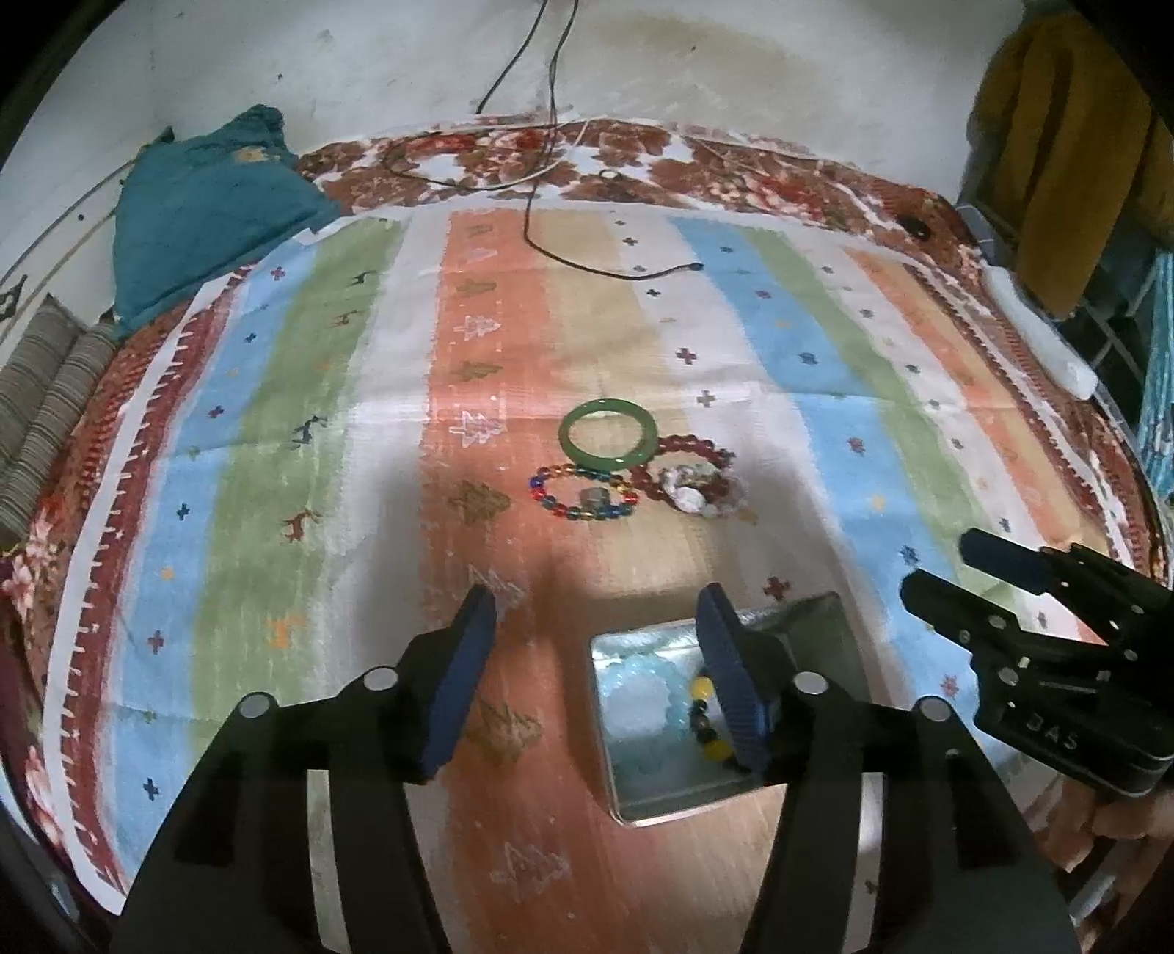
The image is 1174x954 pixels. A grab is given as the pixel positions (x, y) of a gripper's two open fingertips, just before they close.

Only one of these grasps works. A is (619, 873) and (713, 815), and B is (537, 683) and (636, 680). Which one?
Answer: B

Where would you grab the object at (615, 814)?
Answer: [[567, 733], [621, 728]]

